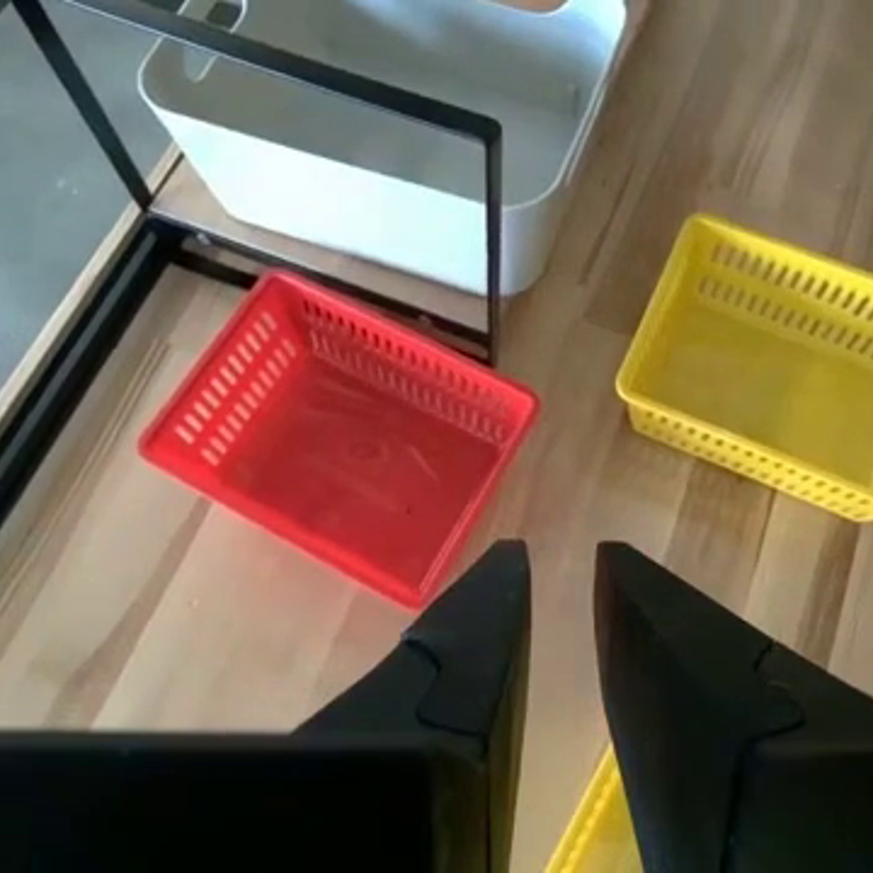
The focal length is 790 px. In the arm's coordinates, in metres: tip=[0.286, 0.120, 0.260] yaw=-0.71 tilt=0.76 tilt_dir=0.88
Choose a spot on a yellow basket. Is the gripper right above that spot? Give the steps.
Yellow basket: at (801, 367)
Spot straight below the gripper: (540, 724)
Error right in the picture ≈ 0.145 m
Error up in the picture ≈ 0.183 m
Picture right, in the arm's axes = (cos(yaw), sin(yaw)) = (cos(-0.71), sin(-0.71)) = (0.758, -0.652)
Picture up, in the arm's axes = (-sin(yaw), cos(yaw)) = (0.652, 0.758)
Move = error right × picture right + error up × picture up = 0.145 × (0.758, -0.652) + 0.183 × (0.652, 0.758) = (0.229, 0.044) m
New position = tip + move = (0.286, 0.120) + (0.229, 0.044) = (0.515, 0.164) m
Length of the move = √(0.229² + 0.044²) = 0.233 m
Lined up (within 0.02 m)? 0.233 ≥ 0.02, so no
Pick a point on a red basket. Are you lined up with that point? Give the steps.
Red basket: at (338, 428)
Spot straight below the gripper: (540, 724)
Error right in the picture ≈ -0.104 m
Error up in the picture ≈ 0.148 m
Picture right, in the arm's axes = (cos(yaw), sin(yaw)) = (cos(-0.71), sin(-0.71)) = (0.758, -0.652)
Picture up, in the arm's axes = (-sin(yaw), cos(yaw)) = (0.652, 0.758)
Move = error right × picture right + error up × picture up = -0.104 × (0.758, -0.652) + 0.148 × (0.652, 0.758) = (0.018, 0.180) m
New position = tip + move = (0.286, 0.120) + (0.018, 0.180) = (0.304, 0.300) m
Length of the move = √(0.018² + 0.180²) = 0.181 m
Lined up (within 0.02 m)? 0.181 ≥ 0.02, so no
